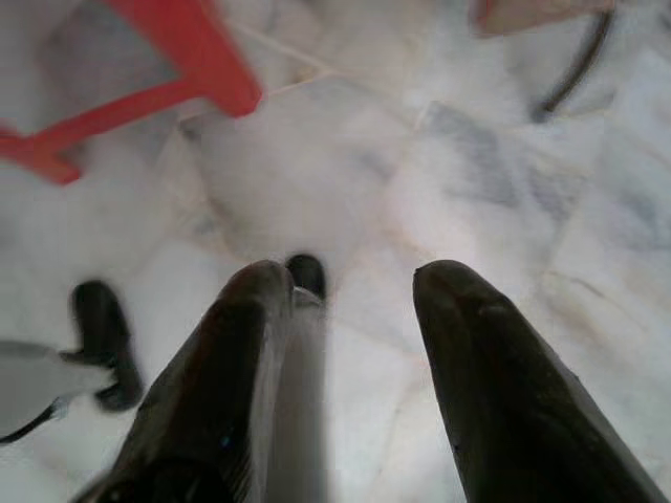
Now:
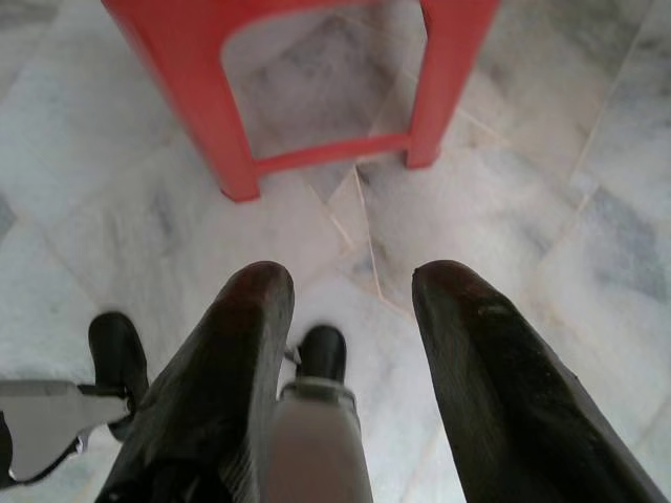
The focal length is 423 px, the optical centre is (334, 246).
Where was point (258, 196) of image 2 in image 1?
[81, 175]
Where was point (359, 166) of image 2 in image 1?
[182, 123]
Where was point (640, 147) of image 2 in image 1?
[470, 52]
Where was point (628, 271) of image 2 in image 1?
[475, 183]
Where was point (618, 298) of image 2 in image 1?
[468, 212]
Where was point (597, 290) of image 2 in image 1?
[446, 208]
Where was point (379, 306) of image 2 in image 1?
[228, 264]
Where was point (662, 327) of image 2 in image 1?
[515, 233]
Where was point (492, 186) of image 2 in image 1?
[323, 119]
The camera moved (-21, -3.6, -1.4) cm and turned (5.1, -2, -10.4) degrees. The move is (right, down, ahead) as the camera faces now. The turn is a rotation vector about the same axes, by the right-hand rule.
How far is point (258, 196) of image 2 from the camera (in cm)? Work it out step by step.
Same point in image 1: (81, 175)
Lens distortion: small
With the camera's turn undone = (81, 175) rotated by (-5.1, 2, 10.4) degrees = (117, 173)
Shift in x = 117 − 258 = -141 px
Pixels from centre = 117 − 334 = -217 px
Depth = (focal length × move right − pixels from centre × move ahead) / shift = (423 × (-21) − (-217) × (-1.4)) / (-141) = (-8883 − 303.8) / (-141) = -9186.8 / (-141) = 65.2 cm
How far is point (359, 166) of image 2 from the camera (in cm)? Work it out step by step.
Same point in image 1: (182, 123)
Lens distortion: small
With the camera's turn undone = (182, 123) rotated by (-5.1, 2, 10.4) degrees = (222, 141)
Shift in x = 222 − 359 = -137 px
Pixels from centre = 222 − 334 = -112 px
Depth = (focal length × move right − pixels from centre × move ahead) / shift = (423 × (-21) − (-112) × (-1.4)) / (-137) = (-8883 − 156.8) / (-137) = -9039.8 / (-137) = 66.0 cm
